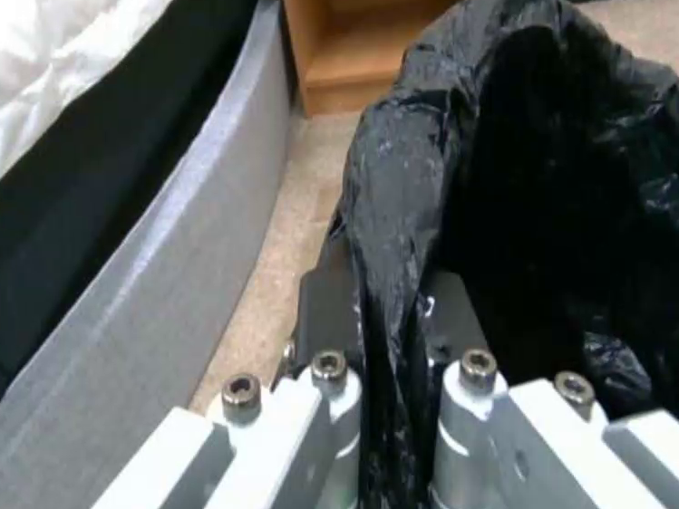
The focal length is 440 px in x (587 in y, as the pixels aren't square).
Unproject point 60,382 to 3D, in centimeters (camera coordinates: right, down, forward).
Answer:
(-26.7, 9.2, 41.5)

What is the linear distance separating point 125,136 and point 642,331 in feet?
1.703

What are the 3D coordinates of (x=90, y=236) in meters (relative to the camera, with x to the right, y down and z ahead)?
(-0.273, -0.014, 0.479)

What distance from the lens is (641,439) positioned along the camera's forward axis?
0.075 meters

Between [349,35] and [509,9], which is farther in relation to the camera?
[349,35]

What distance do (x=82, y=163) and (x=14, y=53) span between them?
5.05 inches

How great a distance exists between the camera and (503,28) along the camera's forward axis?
147 mm

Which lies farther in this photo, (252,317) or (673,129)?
(252,317)

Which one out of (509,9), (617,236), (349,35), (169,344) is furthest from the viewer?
(349,35)

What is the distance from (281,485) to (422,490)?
43 mm

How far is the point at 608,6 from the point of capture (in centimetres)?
102.9

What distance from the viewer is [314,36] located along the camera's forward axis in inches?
39.64

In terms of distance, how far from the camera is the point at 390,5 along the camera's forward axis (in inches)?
44.05

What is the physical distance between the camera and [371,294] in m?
0.106

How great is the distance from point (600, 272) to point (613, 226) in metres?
0.020

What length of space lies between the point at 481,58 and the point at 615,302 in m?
0.145

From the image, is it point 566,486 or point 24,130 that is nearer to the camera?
point 566,486

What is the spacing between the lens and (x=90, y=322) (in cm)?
45.2

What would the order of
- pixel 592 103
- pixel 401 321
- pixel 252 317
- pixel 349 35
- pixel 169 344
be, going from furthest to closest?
pixel 349 35, pixel 252 317, pixel 169 344, pixel 592 103, pixel 401 321

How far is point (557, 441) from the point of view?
0.069 metres

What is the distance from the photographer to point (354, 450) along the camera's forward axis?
0.297 feet

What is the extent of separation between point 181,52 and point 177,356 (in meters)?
0.319

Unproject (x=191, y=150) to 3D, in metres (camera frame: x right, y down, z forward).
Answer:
(-0.205, -0.108, 0.612)
